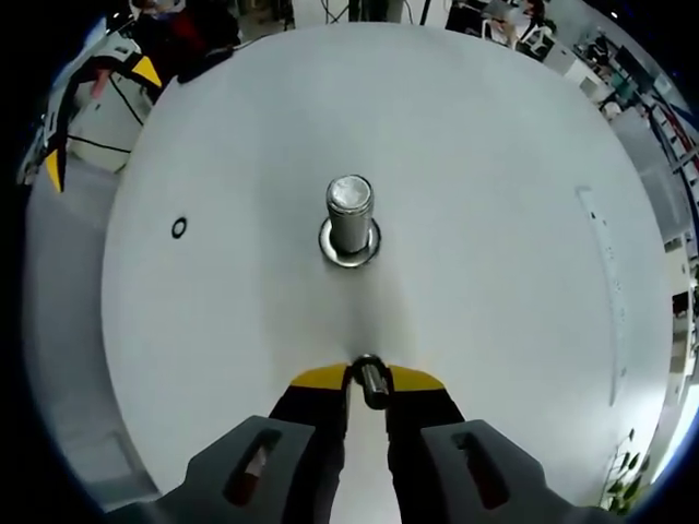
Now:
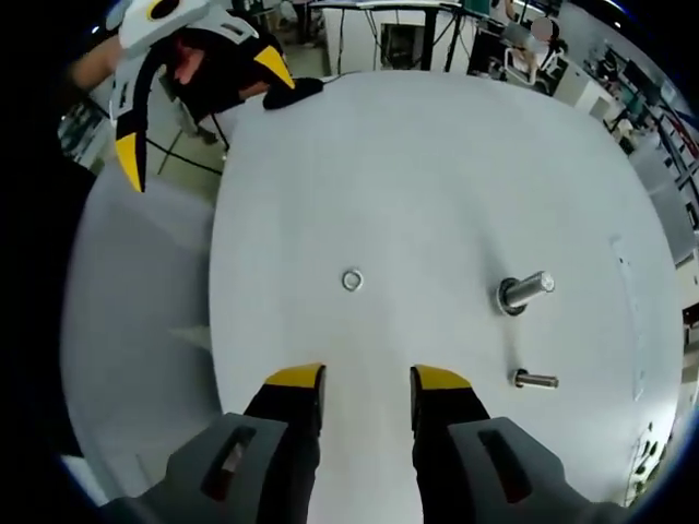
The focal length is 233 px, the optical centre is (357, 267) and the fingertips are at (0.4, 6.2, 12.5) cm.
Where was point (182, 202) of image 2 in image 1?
[103, 188]
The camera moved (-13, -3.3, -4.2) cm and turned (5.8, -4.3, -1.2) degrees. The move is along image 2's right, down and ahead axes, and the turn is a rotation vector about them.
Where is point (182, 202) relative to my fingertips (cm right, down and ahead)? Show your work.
Match in image 1: (103, 188)
Lens distortion: too large to triangulate
Depth by eye ≈ 20.9 cm
Right of the camera ≈ -20.5 cm
Down from the camera ≈ -7.6 cm
From the fingertips = (right, down, depth) − fingertips = (-20.5, -7.6, 20.9) − (0.4, 6.2, 12.5) = (-20.9, -13.8, 8.4) cm
Between the fingers? no
